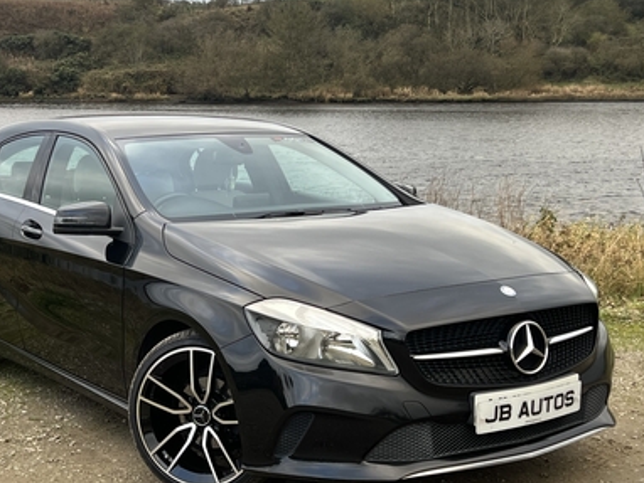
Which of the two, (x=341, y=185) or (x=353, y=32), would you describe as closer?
(x=341, y=185)

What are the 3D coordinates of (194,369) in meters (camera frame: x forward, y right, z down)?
(3.79, -0.52, 0.53)

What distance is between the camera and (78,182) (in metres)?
4.77

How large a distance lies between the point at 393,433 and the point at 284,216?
57.4 inches

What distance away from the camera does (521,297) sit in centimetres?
375

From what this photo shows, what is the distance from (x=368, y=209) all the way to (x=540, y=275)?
1086 millimetres

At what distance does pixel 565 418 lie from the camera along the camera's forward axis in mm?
3844

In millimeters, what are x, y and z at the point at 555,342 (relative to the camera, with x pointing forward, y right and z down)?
(3806, 932, 406)

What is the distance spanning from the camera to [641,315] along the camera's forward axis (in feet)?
24.9

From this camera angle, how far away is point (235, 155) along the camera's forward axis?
4955mm

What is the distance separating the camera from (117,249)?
4.25 metres

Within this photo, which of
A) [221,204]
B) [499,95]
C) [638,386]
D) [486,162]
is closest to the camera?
[221,204]

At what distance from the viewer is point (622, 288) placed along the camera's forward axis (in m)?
9.11

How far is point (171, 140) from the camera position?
4.90 metres

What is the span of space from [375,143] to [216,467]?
108 feet

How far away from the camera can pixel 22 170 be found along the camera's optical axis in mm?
5236

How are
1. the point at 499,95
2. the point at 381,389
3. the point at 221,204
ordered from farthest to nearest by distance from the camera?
the point at 499,95 > the point at 221,204 > the point at 381,389

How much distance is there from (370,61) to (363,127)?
83.8 ft

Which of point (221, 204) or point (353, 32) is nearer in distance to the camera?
point (221, 204)

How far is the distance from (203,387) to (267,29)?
76.0 metres

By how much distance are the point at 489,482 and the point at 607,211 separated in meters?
16.7

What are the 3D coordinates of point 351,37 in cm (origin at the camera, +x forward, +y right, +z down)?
(7336, 223, -1576)

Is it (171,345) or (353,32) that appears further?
(353,32)
